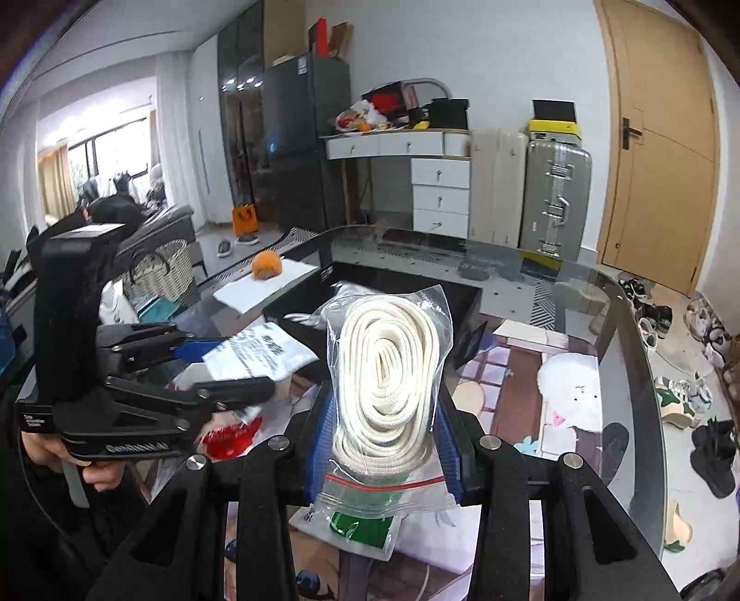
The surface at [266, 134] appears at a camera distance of 159 cm.
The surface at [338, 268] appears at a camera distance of 30 cm.
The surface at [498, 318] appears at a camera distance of 32 cm.
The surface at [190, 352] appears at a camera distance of 18 cm.
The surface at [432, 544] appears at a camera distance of 13 cm.
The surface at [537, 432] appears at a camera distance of 19 cm.
